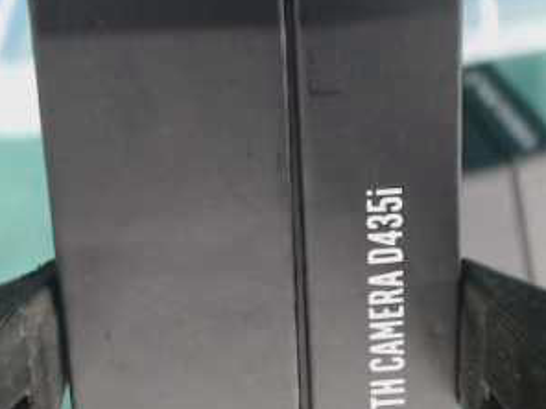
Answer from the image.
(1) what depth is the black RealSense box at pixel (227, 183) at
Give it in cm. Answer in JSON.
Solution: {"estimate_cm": 14.9}
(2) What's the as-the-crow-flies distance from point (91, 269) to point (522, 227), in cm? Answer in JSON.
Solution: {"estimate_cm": 28.7}
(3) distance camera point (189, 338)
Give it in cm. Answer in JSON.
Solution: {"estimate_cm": 15.5}
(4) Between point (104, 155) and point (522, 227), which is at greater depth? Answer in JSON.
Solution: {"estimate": "point (522, 227)"}
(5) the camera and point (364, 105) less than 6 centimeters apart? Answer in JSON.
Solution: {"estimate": false}
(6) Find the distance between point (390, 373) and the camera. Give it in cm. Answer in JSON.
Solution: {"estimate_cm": 15.8}
